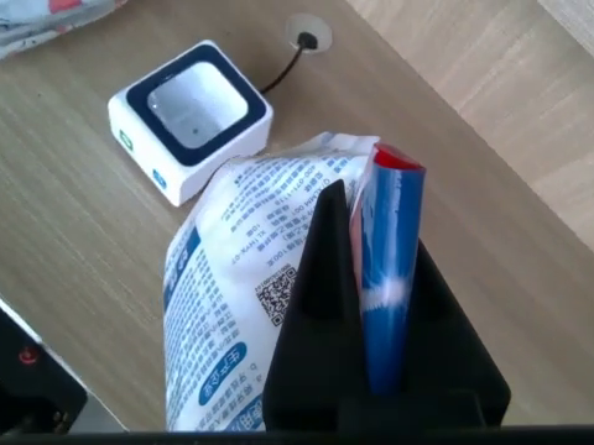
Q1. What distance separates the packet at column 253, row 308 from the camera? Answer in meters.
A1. about 0.114 meters

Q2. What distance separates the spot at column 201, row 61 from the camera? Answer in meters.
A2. about 0.354 meters

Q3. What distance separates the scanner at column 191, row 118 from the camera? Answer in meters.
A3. about 0.343 meters

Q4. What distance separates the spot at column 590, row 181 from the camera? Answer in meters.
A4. about 0.419 meters

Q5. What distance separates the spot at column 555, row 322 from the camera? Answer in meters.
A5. about 0.437 meters

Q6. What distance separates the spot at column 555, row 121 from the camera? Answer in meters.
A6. about 0.408 meters

